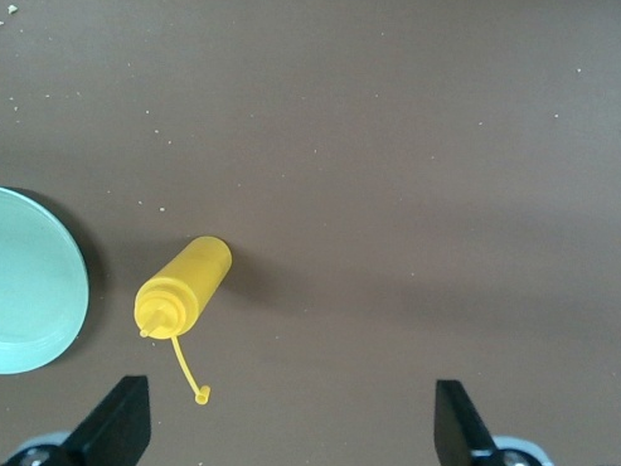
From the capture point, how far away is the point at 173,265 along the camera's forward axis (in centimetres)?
40.3

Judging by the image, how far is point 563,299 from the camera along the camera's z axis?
493 mm

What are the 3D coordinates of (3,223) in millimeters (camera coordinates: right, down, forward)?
(-308, -10, 498)

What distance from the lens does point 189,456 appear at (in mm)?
563

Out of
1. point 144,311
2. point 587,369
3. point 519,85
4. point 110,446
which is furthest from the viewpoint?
point 587,369

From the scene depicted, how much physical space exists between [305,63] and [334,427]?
385mm

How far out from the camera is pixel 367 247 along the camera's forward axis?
0.490 metres

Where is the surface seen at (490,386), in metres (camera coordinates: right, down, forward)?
(0.193, 0.164, 0.521)

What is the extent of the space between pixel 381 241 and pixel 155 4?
30.9 cm

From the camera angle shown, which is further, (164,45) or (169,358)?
(169,358)

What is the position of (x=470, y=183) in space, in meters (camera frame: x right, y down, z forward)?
(0.157, -0.049, 0.470)

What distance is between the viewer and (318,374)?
0.528 metres

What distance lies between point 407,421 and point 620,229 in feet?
0.979

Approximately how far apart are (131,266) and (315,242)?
19.2cm

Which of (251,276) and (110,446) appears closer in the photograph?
(110,446)

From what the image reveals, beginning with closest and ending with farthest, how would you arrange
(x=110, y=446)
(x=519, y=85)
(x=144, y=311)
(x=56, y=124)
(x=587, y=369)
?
(x=110, y=446), (x=144, y=311), (x=519, y=85), (x=56, y=124), (x=587, y=369)

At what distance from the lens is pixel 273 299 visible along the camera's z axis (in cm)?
50.9

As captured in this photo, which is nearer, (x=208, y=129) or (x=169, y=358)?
(x=208, y=129)

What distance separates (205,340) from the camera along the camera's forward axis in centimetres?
52.6

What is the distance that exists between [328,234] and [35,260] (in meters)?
0.300

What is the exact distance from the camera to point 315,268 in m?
0.498

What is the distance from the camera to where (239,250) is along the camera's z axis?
1.636 feet

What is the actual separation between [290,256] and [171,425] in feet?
0.784
